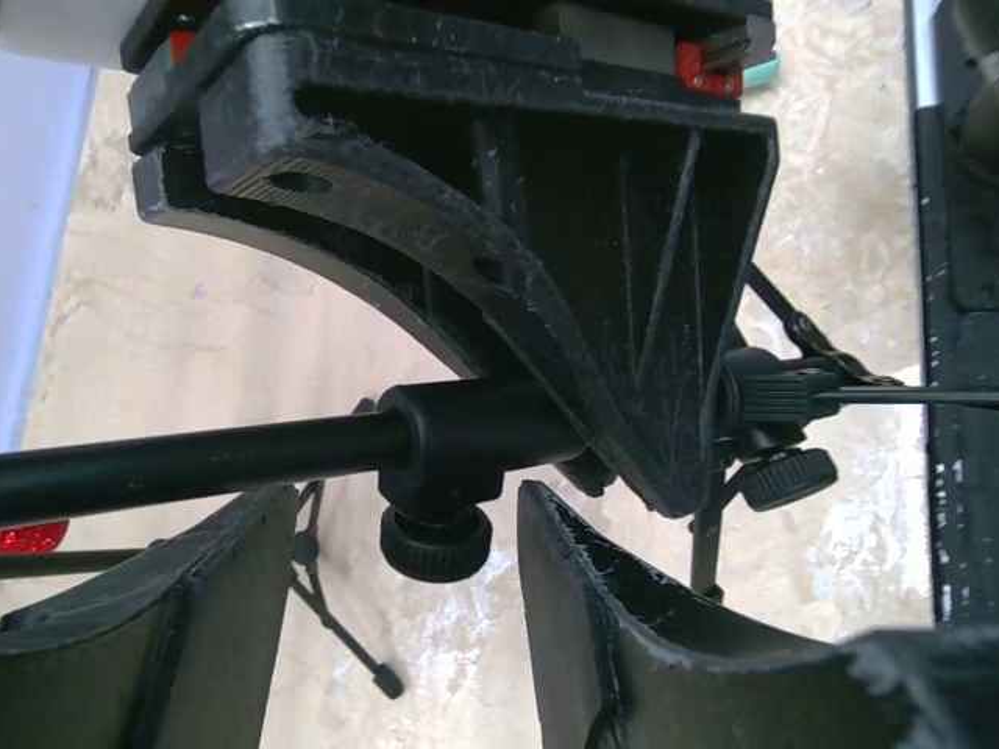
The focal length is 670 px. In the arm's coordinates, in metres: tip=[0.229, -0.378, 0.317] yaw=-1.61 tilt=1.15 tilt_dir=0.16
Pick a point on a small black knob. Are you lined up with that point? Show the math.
Small black knob: pixel (434, 543)
Where the gripper would land if it went straight down: (406, 490)
Offset right in the picture ≈ 0.014 m
Offset up in the picture ≈ -0.012 m
Picture right, in the arm's axes = (cos(yaw), sin(yaw)) = (cos(-1.61), sin(-1.61)) = (-0.039, -0.999)
Picture up, in the arm's axes = (-sin(yaw), cos(yaw)) = (0.999, -0.039)
Move = offset right × picture right + offset up × picture up = 0.014 × (-0.039, -0.999) + (-0.012) × (0.999, -0.039) = (-0.013, -0.014) m
Target = tip + move = (0.229, -0.378) + (-0.013, -0.014) = (0.216, -0.392) m
Distance to move = √((-0.013)² + (-0.014)²) = 0.019 m
Lined up (within 0.02 m)? 0.019 < 0.02, so yes
